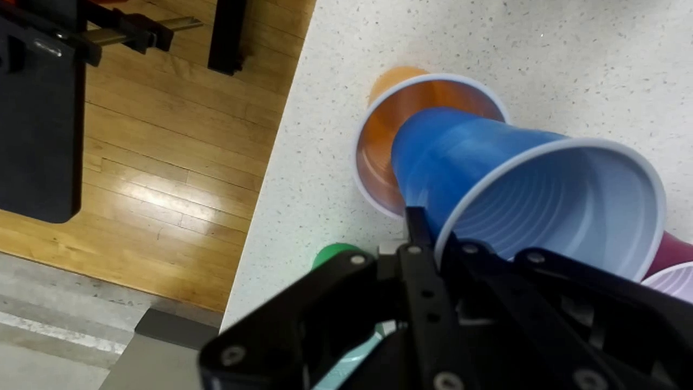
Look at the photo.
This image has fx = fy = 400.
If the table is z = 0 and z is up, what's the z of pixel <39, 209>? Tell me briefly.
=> Its height is 0.0 cm.
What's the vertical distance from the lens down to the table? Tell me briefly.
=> It's 33.3 cm up.
